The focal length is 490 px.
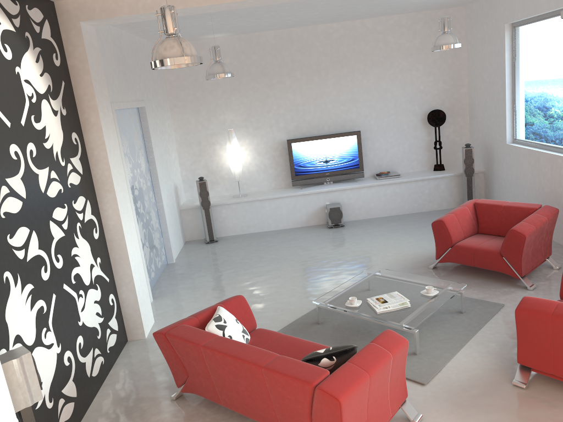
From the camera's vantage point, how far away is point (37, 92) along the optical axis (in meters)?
3.99

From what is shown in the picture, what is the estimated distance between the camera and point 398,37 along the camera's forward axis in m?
8.75

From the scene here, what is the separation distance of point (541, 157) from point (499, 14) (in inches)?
93.7

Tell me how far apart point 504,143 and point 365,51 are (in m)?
2.91

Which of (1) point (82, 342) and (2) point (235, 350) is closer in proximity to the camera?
(2) point (235, 350)

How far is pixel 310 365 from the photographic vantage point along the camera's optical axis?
3111 mm

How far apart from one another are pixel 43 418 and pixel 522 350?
11.9ft

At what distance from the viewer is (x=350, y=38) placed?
8.74 metres

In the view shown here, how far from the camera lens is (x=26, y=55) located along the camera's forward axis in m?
3.89

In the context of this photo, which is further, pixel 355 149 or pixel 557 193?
pixel 355 149

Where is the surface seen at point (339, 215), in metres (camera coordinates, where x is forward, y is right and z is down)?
(8.53, 1.02, 0.08)

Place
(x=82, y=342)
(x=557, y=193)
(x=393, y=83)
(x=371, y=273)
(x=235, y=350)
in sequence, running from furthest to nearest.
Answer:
(x=393, y=83) > (x=557, y=193) > (x=371, y=273) > (x=82, y=342) > (x=235, y=350)

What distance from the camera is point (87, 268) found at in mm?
4533

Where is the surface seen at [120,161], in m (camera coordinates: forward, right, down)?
(5.24, -1.73, -0.53)

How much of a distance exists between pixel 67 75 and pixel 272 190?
5000 mm

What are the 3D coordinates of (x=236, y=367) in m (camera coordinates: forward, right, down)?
(3.34, -0.31, 1.08)

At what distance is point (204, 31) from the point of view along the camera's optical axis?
7709 mm

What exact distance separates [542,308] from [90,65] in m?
4.47

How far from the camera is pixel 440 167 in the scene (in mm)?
9068

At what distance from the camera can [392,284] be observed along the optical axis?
523 cm

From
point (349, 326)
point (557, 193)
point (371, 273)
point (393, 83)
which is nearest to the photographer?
point (349, 326)

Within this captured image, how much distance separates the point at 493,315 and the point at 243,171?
5.53 m

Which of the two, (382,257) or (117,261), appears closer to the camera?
(117,261)
